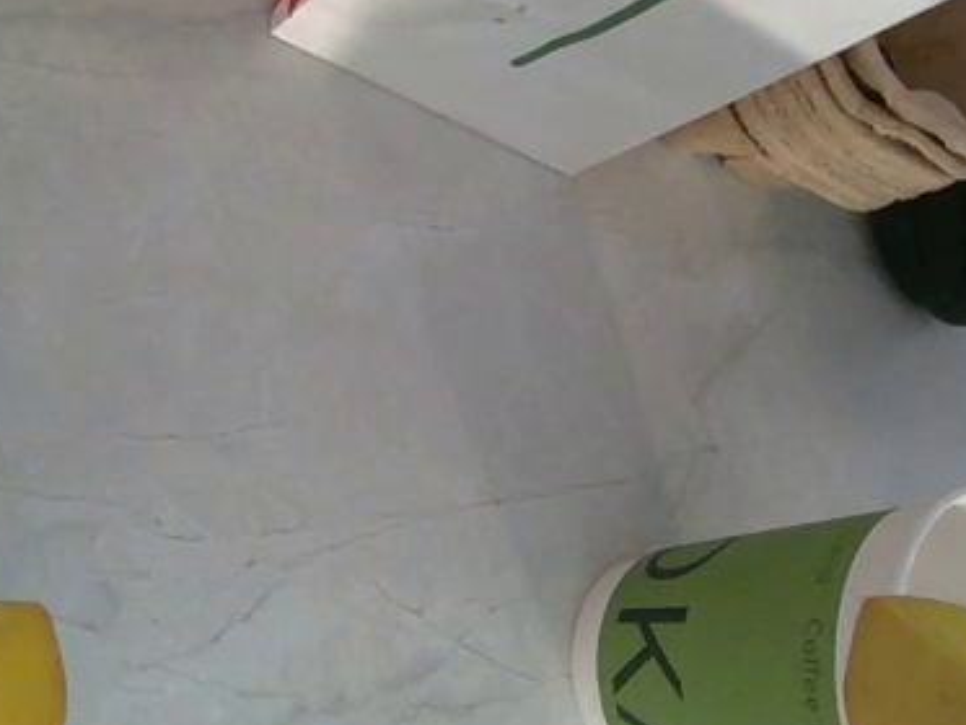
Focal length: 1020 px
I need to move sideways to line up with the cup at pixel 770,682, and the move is 7.2 centimetres to the right.
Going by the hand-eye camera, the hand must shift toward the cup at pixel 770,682 down.
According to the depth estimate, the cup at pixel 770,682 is 22.6 centimetres from the camera.
